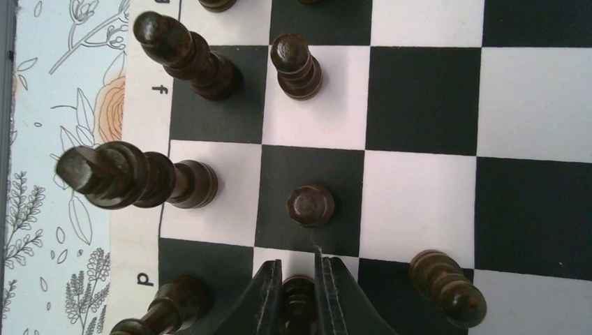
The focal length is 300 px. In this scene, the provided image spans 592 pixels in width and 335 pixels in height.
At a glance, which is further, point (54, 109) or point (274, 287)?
point (54, 109)

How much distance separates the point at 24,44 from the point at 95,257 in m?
0.096

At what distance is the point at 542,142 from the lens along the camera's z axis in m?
0.097

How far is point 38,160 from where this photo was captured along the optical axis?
4.89 inches

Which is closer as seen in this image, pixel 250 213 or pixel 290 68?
pixel 290 68

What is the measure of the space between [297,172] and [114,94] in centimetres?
8.2

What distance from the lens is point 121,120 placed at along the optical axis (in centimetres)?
12.0

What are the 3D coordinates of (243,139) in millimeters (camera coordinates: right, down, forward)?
(-20, -11, 111)

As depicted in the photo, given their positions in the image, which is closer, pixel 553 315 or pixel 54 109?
pixel 553 315

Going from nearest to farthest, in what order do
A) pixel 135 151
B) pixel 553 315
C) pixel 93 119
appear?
1. pixel 135 151
2. pixel 553 315
3. pixel 93 119

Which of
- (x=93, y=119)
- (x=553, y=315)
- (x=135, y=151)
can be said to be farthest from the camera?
(x=93, y=119)

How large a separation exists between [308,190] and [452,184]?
5.3 cm

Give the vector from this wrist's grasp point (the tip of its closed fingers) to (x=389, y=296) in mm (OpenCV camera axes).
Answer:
(29, 9, 6)

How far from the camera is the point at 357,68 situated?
10.6 cm

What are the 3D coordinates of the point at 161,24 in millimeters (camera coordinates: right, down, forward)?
(-33, -36, 73)

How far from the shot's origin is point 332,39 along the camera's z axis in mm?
108

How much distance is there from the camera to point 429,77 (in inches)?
4.05

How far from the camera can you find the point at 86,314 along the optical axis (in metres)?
0.119

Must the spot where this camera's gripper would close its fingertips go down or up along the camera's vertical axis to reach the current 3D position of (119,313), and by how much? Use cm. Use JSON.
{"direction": "down", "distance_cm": 2.2}

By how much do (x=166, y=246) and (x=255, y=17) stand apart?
93mm

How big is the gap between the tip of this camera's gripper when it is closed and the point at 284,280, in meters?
0.013

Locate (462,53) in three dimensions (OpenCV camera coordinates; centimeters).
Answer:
(5.7, -4.0, 10.2)

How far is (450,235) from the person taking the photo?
0.327 feet

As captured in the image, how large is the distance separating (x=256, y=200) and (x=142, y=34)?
62 mm

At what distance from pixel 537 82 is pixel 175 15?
5.22 inches

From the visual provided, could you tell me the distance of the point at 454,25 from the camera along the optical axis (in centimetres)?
10.2

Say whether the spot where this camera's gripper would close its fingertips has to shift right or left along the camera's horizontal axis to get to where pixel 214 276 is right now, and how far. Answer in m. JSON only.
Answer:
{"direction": "left", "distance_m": 0.032}
